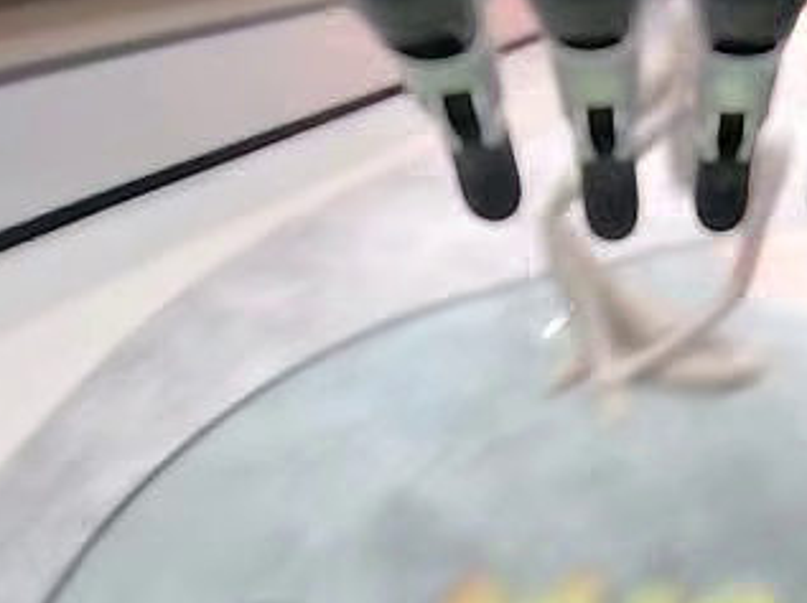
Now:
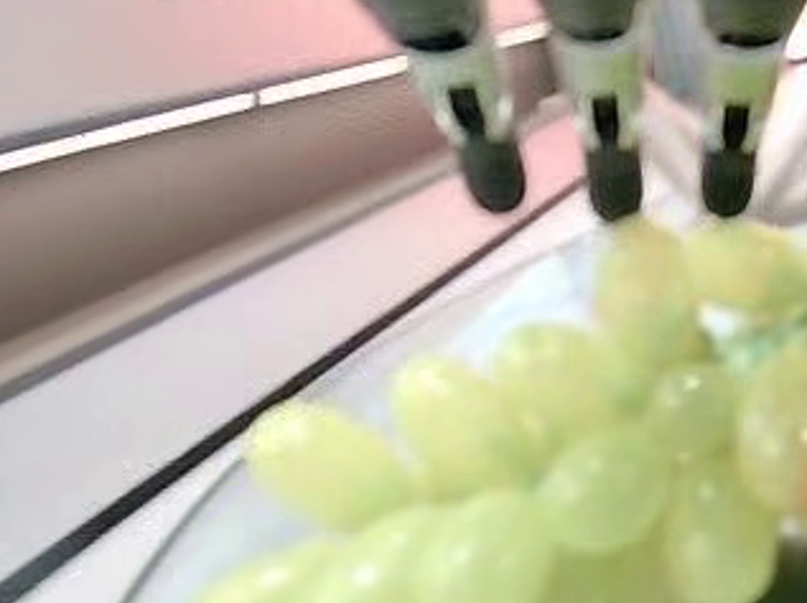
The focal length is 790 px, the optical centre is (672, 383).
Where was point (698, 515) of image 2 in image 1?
out of view
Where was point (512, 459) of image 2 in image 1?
out of view
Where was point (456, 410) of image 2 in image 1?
out of view
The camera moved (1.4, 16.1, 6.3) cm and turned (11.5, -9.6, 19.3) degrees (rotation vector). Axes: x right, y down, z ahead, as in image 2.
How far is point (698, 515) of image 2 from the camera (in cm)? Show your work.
Same point in image 1: out of view, so can't triangulate
Depth: about 13.6 cm
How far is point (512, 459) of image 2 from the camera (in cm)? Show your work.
Same point in image 1: out of view, so can't triangulate
Depth: about 15.0 cm
